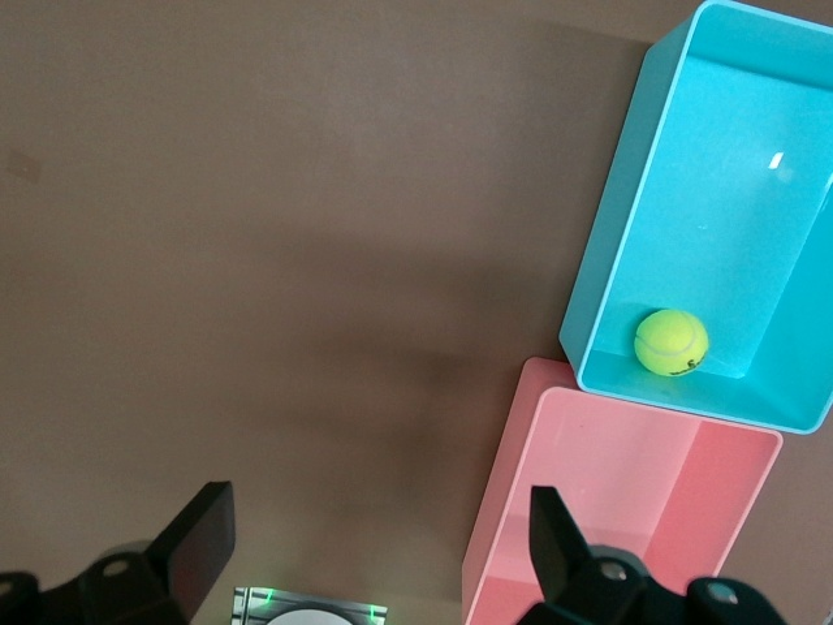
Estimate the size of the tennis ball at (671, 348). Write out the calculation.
Real span ≈ 6.6 cm
Edge pixels: (671, 310), (671, 375)
Span in pixels = 375 - 310 = 65 px
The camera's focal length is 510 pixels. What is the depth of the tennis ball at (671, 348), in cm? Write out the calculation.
Distance from the camera = focal length · real span / span in pixels = 510 · 6.6 / 65 = 51.8 cm
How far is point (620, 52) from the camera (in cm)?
46.4
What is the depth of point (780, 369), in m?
0.52
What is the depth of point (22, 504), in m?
0.59
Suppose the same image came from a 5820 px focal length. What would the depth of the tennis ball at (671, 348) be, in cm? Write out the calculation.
Distance from the camera = focal length · real span / span in pixels = 5820 · 6.6 / 65 = 591.0 cm
